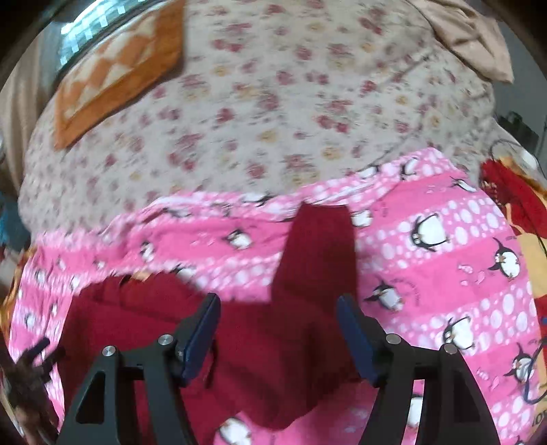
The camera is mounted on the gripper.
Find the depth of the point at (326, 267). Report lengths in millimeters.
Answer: 258 millimeters.
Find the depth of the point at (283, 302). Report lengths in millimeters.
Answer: 237 millimeters.
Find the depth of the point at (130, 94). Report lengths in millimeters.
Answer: 242 millimeters.
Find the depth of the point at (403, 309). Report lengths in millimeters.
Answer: 202 millimeters.
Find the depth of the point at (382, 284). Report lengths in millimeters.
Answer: 234 millimeters.
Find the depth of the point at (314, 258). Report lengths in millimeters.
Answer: 269 millimeters.
